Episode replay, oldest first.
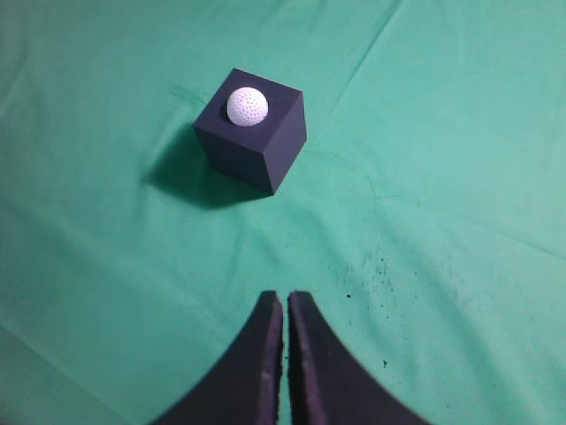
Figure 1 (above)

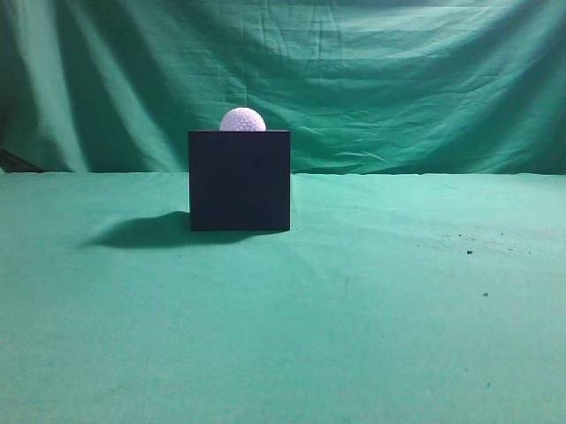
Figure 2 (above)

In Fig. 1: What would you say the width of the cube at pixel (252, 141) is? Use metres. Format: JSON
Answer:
{"result_m": 0.109}
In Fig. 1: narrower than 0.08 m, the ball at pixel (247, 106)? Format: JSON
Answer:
{"result": true}
